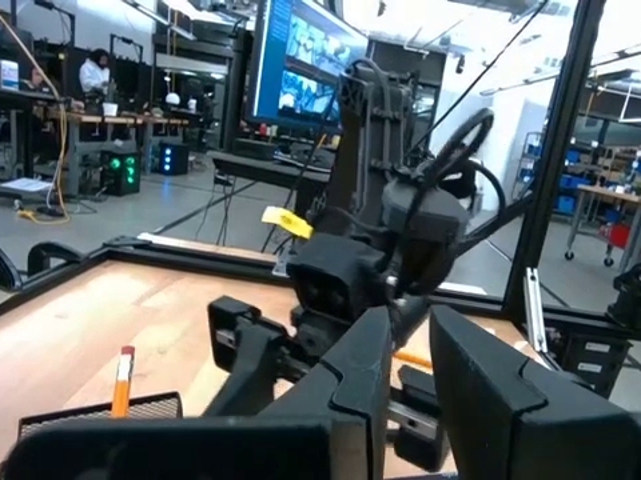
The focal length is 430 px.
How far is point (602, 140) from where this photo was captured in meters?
4.853

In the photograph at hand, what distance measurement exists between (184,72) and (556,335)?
5418 mm

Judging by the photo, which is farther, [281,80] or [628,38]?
[628,38]

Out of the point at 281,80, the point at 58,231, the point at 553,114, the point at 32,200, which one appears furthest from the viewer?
the point at 32,200

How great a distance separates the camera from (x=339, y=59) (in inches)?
62.48

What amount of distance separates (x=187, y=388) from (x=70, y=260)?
0.377 metres

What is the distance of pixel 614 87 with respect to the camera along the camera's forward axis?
4.747 m

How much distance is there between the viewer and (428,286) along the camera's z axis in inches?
12.33

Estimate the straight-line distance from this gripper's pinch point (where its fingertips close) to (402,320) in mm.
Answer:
215

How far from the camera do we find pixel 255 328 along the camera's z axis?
11.19 inches

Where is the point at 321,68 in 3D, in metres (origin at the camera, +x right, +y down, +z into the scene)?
(0.006, -0.596, 1.513)

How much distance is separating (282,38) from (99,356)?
1.115 meters

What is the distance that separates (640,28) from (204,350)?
4535mm

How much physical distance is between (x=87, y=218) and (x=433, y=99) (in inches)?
153.24

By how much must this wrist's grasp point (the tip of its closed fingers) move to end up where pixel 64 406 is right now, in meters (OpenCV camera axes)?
(-0.252, 0.131, 0.305)

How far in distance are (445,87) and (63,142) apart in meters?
4.006

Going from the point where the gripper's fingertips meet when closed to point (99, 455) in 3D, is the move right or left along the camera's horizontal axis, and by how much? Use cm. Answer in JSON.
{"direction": "left", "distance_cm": 4.0}

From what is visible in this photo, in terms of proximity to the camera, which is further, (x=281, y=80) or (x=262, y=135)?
(x=262, y=135)

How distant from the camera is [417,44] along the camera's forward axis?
506.1cm

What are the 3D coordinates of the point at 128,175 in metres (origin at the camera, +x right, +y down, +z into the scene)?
(-1.975, -0.672, 4.718)

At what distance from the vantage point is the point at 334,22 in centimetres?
150.6

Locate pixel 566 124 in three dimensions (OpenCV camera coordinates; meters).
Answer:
(0.407, -0.191, 0.674)

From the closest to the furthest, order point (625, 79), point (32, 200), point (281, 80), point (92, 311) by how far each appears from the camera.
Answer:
point (92, 311)
point (281, 80)
point (32, 200)
point (625, 79)

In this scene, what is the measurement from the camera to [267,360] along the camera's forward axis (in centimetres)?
27.8

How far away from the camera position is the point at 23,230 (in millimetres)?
3359

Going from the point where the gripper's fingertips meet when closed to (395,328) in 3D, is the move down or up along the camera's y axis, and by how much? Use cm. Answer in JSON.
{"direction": "down", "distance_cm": 4.4}

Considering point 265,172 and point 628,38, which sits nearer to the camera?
point 265,172
